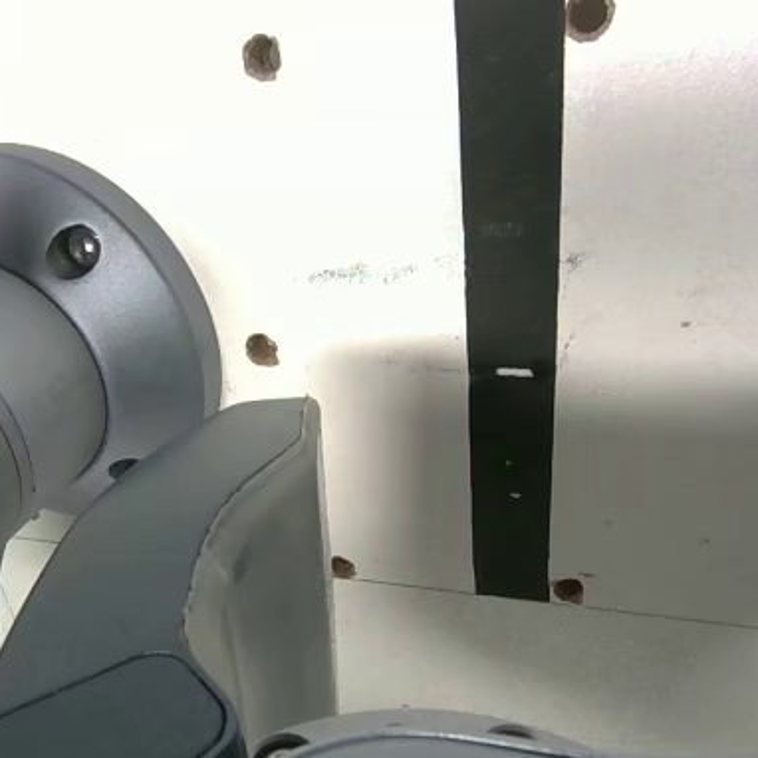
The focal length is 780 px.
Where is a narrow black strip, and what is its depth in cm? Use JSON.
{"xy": [506, 38], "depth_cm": 14.6}
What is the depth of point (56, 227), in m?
0.18
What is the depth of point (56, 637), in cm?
7.8
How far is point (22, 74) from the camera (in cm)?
18.0
